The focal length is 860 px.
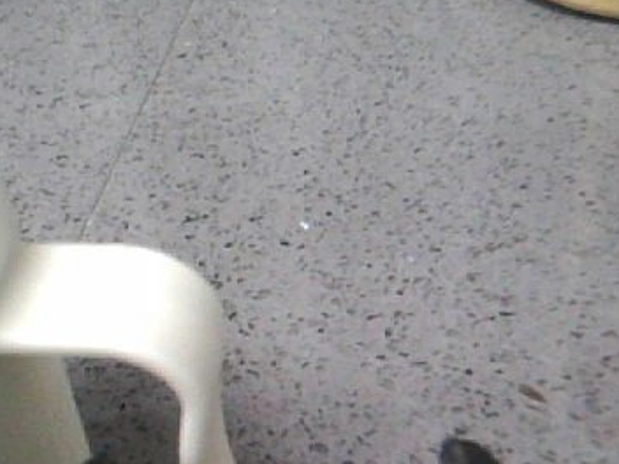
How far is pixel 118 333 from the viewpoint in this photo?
0.098 metres

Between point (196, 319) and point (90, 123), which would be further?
point (90, 123)

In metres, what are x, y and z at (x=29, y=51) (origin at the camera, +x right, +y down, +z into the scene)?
(-0.104, -0.066, 0.321)

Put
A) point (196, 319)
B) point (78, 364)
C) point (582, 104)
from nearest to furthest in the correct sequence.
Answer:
point (196, 319) < point (78, 364) < point (582, 104)

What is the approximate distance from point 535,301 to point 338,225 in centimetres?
5.6

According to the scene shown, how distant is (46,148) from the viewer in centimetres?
27.3

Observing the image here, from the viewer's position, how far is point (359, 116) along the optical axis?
280mm

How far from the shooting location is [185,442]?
0.115 metres

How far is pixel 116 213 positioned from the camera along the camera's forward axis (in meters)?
0.246

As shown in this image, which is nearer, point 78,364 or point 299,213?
point 78,364

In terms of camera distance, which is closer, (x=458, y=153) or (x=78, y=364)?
(x=78, y=364)

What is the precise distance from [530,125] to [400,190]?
52mm

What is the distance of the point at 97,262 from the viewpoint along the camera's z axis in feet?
0.342

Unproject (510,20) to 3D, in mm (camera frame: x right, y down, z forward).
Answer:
(73, -77, 325)

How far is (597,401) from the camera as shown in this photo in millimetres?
191

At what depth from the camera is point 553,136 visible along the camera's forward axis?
267 mm

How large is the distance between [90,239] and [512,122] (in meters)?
0.133

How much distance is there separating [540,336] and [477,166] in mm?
68

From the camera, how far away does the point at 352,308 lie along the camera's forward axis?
21.4cm

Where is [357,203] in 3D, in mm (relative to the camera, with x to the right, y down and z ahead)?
(14, -8, 246)

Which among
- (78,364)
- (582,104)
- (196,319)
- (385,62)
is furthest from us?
(385,62)

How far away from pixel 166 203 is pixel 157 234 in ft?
0.046

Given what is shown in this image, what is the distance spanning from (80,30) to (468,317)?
0.199m
